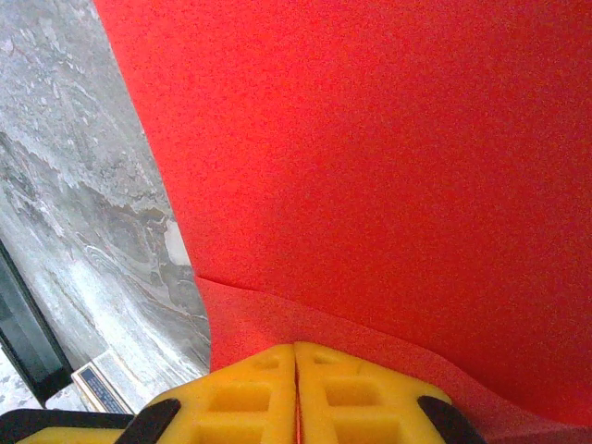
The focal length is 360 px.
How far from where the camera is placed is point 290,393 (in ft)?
0.21

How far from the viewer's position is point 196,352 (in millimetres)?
142

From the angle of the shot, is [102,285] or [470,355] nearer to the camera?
[470,355]

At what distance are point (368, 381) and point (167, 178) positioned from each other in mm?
70

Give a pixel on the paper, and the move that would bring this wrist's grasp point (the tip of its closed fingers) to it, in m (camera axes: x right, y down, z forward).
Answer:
(370,167), offset (0.011, -0.044, -0.036)

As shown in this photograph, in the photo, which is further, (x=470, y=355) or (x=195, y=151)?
(x=195, y=151)

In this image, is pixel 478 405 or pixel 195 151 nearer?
pixel 478 405

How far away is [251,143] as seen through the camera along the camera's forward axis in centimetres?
7.1

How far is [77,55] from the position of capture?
0.335 feet

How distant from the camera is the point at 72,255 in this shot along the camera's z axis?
20.4cm

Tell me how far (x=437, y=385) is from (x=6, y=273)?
1.487 ft

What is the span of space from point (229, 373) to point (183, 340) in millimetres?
81

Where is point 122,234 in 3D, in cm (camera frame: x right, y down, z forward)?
(-6.7, 0.5, 13.9)

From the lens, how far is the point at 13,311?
386 mm

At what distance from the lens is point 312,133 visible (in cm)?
6.2

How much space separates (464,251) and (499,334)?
15 millimetres

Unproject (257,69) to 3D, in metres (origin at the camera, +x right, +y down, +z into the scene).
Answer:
(-0.007, -0.027, 0.063)

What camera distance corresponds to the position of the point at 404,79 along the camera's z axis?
0.05 meters
